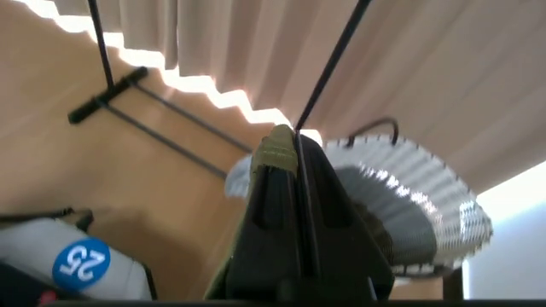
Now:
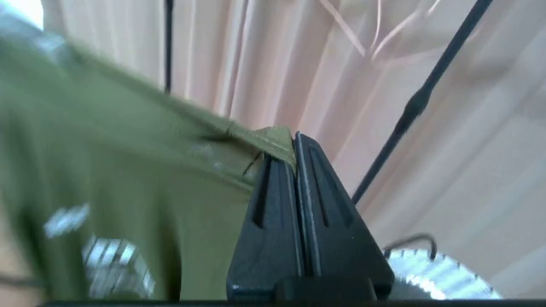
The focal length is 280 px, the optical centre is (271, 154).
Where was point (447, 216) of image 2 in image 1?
[410, 112]
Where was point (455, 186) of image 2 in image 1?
[420, 79]
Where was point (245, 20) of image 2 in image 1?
out of view
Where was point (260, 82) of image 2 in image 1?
out of view
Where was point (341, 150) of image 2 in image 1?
[306, 47]
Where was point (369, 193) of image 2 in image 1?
[336, 94]
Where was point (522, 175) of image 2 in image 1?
[486, 60]
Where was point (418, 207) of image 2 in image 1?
[383, 105]
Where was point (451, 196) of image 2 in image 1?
[416, 90]
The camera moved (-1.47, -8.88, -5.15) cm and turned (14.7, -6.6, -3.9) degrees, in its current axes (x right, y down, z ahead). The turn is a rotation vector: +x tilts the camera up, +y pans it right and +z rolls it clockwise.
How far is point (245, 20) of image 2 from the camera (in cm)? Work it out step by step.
In image 1: out of view, so can't triangulate
Estimated depth ≈ 89.2 cm
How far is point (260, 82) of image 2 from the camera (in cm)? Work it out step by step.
In image 1: out of view, so can't triangulate
Estimated depth ≈ 100.2 cm
